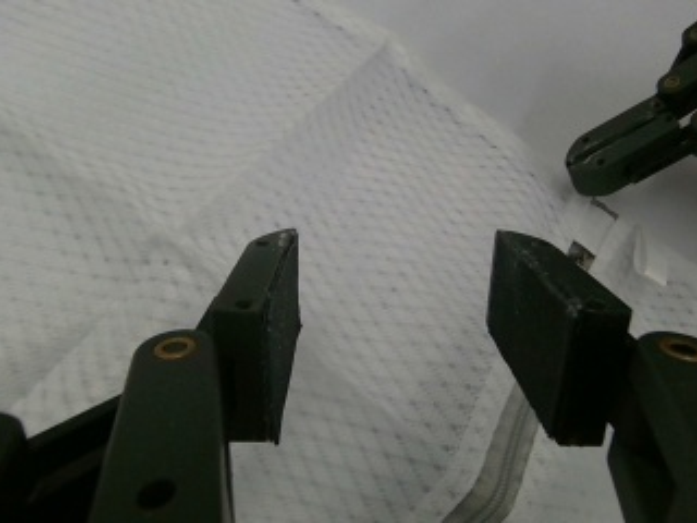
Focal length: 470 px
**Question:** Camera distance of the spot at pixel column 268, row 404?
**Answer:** 3.1 inches.

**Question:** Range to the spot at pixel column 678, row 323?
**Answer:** 8.0 inches from the camera.

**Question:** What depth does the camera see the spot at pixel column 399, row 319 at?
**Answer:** I'd say 6.8 inches.

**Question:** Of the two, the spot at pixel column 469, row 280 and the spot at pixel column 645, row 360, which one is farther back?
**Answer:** the spot at pixel column 469, row 280

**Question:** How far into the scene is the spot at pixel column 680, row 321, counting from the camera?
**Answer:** Approximately 8.0 inches.

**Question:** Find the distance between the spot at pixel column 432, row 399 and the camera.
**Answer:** Approximately 6.4 inches.

